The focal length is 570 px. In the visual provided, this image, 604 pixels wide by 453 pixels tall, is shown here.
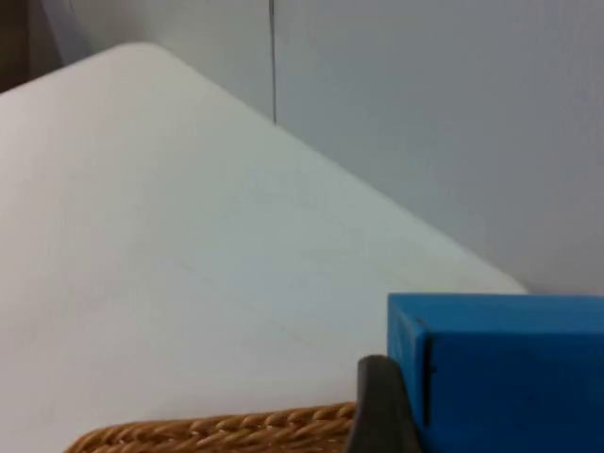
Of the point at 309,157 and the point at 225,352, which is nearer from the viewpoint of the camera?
the point at 225,352

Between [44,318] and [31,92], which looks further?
[31,92]

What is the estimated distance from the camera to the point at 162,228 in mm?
468

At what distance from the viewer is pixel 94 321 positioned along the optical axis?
404 mm

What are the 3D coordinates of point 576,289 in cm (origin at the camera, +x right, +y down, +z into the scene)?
(18.5, 3.1, 39.0)

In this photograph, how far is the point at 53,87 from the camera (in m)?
0.605

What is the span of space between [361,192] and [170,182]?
16.9 centimetres

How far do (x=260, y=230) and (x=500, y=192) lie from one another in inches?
7.45

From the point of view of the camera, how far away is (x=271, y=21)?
1.502ft

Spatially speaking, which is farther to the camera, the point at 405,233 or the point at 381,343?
the point at 405,233

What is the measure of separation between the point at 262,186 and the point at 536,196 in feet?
0.767

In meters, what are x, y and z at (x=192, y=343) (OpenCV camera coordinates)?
(-0.074, 0.068, 0.393)

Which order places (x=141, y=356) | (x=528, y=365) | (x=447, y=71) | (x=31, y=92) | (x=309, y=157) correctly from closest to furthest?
(x=528, y=365) → (x=447, y=71) → (x=141, y=356) → (x=309, y=157) → (x=31, y=92)

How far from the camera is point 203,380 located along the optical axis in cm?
37.3

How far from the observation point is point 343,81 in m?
0.418

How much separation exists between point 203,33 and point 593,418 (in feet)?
1.668

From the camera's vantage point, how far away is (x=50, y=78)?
61.6 cm

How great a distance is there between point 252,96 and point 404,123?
194 millimetres

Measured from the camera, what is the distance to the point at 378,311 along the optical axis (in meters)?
0.414

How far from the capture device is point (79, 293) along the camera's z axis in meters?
0.420

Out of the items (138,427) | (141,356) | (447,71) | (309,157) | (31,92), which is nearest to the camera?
(138,427)

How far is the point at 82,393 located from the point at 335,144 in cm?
26.3

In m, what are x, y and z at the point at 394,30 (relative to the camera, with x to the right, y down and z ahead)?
(0.058, -0.131, 0.357)
